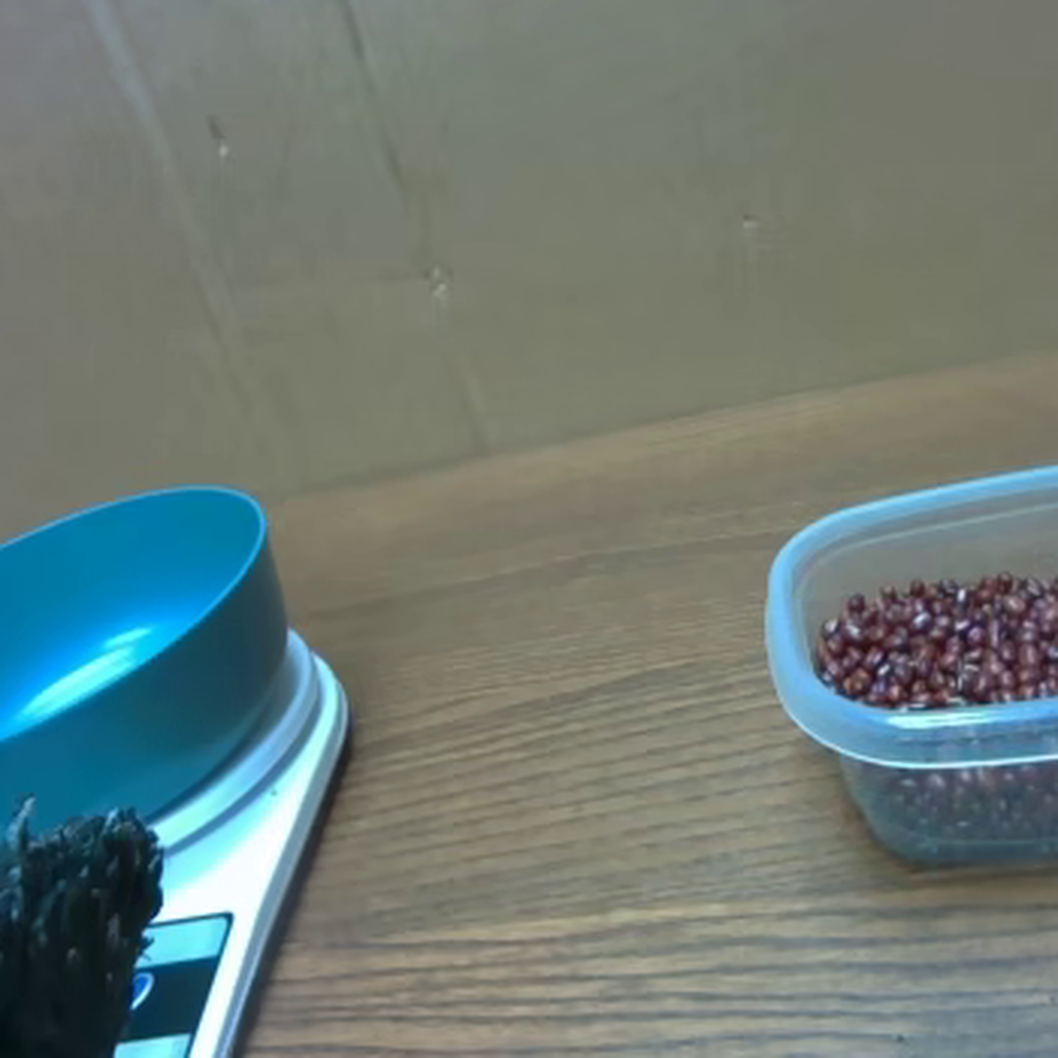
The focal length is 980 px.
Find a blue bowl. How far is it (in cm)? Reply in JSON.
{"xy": [86, 606], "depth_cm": 42.7}
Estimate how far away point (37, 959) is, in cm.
7.7
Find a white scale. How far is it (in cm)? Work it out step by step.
Position in the image: (234, 832)
Opposite edges: (152, 824), (291, 876)
Size in pixels = √((291 − 152)² + (876 − 824)²) = 148 px
True size ≈ 5.1 cm
Depth = focal length × true size / size in pixels = 980 × 5.1 / 148 = 33.8 cm
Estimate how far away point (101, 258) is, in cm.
60.0
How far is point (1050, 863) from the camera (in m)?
0.287
